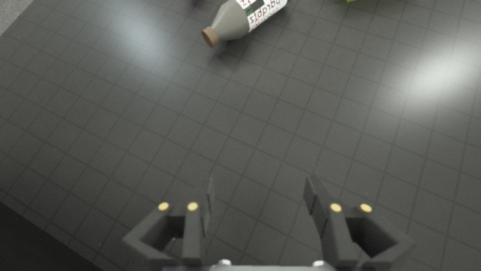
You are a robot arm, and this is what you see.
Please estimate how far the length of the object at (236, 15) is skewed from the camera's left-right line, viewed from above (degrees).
approx. 40 degrees
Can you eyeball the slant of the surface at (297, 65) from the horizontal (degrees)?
approx. 0 degrees
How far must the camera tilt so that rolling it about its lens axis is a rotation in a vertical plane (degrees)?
approx. 74 degrees
